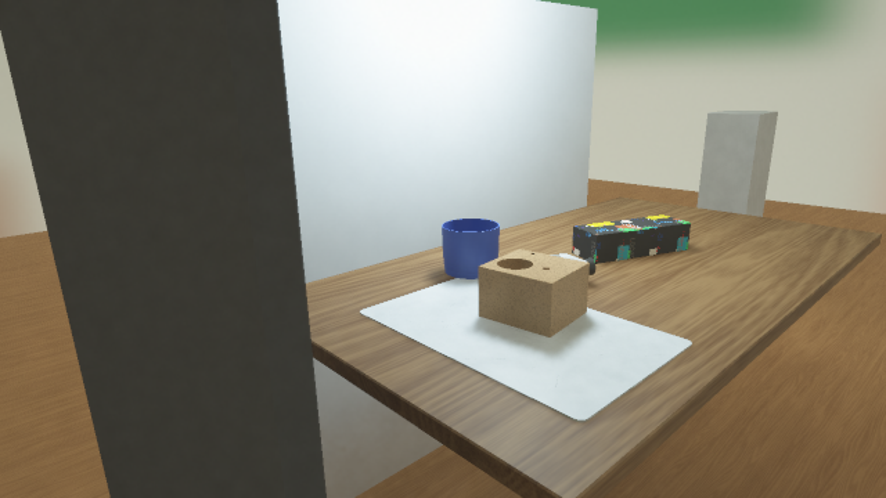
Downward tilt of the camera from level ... 16°
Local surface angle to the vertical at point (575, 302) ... 0°
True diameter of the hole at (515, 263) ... 5.4 centimeters
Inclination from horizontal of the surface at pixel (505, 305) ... 90°
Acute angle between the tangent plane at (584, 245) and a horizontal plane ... 90°
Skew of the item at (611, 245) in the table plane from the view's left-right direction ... 21°
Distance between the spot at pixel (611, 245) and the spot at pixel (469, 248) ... 29.8 centimeters
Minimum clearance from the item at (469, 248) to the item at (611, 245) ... 18.6 centimeters
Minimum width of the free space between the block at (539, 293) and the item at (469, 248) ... 9.5 centimeters
